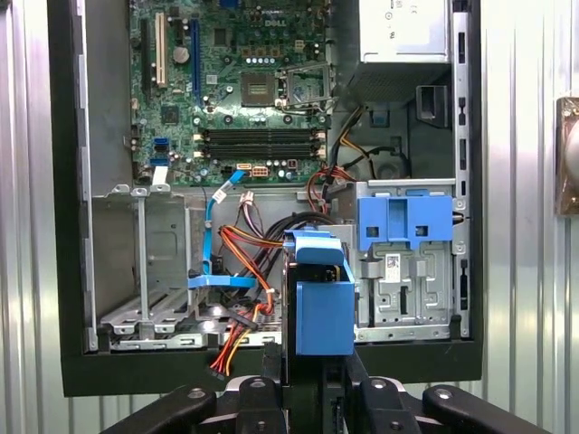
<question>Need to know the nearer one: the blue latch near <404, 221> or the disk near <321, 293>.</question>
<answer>The disk</answer>
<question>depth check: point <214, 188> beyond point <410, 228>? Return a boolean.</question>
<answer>True</answer>
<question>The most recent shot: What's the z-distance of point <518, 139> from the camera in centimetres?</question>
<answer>Around 48.1 centimetres</answer>
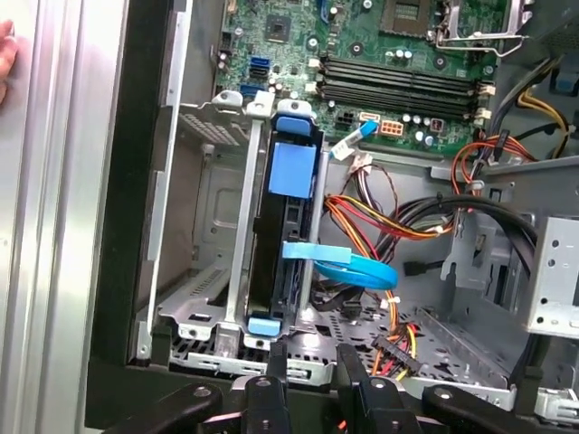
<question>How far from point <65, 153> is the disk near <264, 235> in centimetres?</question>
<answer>Around 26.3 centimetres</answer>
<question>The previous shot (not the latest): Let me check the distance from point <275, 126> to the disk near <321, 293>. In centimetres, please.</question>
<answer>Around 35.9 centimetres</answer>
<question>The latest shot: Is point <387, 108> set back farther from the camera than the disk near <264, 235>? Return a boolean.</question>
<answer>True</answer>
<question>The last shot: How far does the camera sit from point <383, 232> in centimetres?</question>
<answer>Around 28.5 centimetres</answer>
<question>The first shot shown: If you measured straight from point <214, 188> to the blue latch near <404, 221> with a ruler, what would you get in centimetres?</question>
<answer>Around 24.2 centimetres</answer>
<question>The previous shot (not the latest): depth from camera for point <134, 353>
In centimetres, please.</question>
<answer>Around 29.6 centimetres</answer>
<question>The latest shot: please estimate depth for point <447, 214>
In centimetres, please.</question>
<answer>Around 31.1 centimetres</answer>
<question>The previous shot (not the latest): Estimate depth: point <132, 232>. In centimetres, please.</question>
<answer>Around 45.1 centimetres</answer>
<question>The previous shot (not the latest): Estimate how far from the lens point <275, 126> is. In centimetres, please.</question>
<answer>Around 44.9 centimetres</answer>
